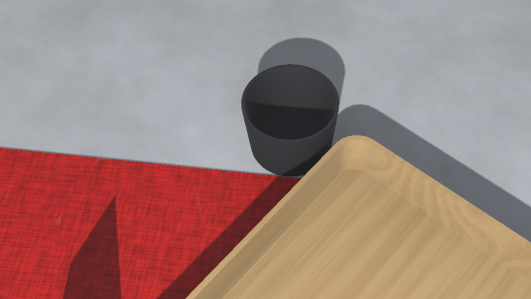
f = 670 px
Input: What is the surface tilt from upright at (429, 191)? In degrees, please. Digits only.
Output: 0
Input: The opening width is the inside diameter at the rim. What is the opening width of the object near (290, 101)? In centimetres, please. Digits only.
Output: 5.2
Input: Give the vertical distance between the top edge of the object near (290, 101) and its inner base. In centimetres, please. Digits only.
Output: 3.8
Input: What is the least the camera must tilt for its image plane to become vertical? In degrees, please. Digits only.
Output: 56
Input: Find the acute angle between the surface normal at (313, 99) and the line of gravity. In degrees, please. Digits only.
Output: 86
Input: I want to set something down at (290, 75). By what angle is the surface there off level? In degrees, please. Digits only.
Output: 86
